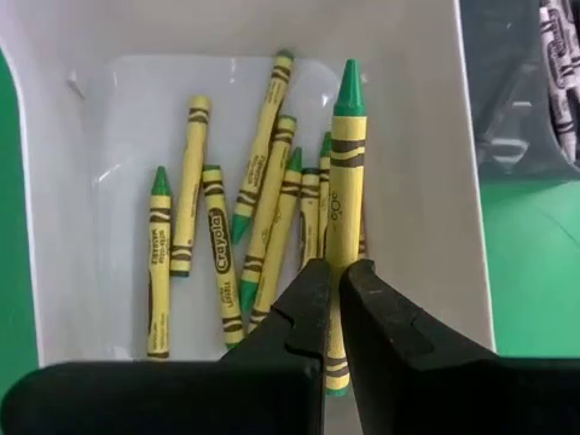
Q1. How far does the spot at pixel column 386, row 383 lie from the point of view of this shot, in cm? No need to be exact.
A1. Approximately 7 centimeters.

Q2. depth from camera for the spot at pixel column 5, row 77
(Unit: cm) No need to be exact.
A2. Approximately 16 centimeters.

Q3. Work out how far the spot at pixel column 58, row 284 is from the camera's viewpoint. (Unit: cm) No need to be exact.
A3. Approximately 13 centimeters.

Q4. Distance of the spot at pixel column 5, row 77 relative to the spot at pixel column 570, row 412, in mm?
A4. Approximately 208 millimeters.

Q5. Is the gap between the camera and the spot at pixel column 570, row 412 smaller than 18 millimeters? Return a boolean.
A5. False

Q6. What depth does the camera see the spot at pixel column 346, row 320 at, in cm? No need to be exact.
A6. Approximately 9 centimeters.

